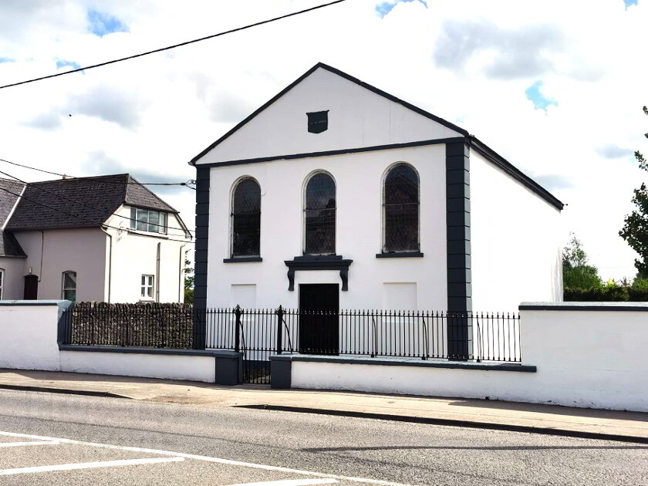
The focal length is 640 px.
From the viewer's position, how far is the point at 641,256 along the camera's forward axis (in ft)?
86.5

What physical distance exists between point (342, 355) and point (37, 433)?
7.56m

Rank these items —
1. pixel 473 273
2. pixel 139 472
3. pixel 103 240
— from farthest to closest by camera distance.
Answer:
pixel 103 240
pixel 473 273
pixel 139 472

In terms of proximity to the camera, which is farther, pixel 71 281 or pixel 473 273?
pixel 71 281

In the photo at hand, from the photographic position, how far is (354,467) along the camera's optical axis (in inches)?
288

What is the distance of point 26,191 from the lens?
115 feet

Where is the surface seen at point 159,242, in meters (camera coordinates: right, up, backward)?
(-8.96, 0.02, -34.84)

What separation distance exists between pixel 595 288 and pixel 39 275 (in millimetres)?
28031

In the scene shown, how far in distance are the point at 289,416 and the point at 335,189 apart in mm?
8287

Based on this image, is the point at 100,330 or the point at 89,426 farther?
the point at 100,330

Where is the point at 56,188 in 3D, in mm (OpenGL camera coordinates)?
(-14301, 2910, -34250)

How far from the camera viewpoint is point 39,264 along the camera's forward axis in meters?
32.1

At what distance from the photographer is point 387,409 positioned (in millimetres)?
11664

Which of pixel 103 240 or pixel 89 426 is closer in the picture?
pixel 89 426

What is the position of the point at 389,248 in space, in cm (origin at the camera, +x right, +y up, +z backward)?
(178, -16, -1723)

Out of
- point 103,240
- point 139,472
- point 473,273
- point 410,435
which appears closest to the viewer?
point 139,472

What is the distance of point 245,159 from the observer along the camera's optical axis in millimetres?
19266

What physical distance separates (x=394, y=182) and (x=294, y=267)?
368 centimetres

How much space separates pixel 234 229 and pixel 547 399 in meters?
10.6

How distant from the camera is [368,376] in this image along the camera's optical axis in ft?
45.6

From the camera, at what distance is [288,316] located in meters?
18.1

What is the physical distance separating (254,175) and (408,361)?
26.9ft

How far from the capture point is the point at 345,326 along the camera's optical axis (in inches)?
671
